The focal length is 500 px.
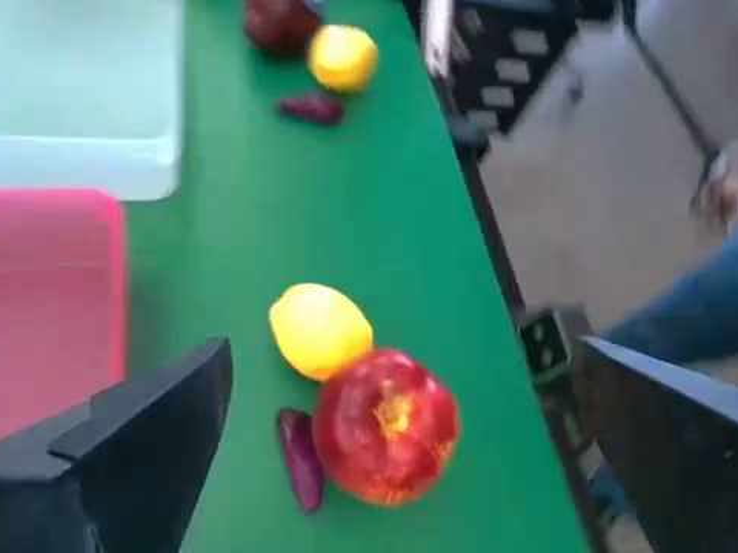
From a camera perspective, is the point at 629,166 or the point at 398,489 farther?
the point at 629,166

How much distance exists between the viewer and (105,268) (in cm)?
32.0

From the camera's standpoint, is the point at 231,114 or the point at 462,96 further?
the point at 462,96

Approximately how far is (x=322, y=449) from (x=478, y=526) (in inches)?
4.91

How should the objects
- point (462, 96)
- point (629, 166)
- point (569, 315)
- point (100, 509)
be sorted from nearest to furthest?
point (100, 509), point (569, 315), point (462, 96), point (629, 166)

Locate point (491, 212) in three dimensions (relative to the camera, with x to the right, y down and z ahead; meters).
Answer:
(0.104, -0.054, 0.430)

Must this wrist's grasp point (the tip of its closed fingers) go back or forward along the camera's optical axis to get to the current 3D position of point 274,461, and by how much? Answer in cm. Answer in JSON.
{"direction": "forward", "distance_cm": 18.0}

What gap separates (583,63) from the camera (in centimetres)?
208.7

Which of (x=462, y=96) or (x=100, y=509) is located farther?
(x=462, y=96)

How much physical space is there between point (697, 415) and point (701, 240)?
195.2 cm

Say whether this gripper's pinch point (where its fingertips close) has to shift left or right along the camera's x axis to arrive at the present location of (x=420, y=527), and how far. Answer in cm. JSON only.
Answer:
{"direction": "right", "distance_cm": 2.3}

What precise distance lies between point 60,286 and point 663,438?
0.335 m

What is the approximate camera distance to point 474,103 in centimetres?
70.2

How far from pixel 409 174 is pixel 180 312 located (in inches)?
8.75

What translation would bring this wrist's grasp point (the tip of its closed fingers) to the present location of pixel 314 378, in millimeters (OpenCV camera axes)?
(-41, 42, 194)

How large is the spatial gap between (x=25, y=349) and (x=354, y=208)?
9.52 inches

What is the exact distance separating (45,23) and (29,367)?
311mm

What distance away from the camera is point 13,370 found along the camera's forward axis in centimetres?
27.9

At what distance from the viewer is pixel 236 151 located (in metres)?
0.399

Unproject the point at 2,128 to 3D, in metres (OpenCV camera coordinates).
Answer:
(-0.268, -0.109, 0.356)

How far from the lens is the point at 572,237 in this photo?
1.562 m

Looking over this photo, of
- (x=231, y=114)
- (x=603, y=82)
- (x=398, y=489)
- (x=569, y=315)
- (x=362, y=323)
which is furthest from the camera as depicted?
(x=603, y=82)

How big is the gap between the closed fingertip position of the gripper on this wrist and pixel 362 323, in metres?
0.190

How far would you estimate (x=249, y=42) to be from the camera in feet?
1.533

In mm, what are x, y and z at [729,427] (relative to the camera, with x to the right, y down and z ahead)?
(49, 21, 68)

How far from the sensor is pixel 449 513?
0.978 feet

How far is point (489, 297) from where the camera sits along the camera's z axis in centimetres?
38.4
